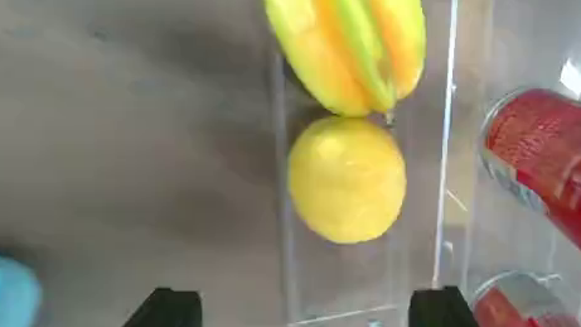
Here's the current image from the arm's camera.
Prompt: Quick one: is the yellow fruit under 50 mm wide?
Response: No.

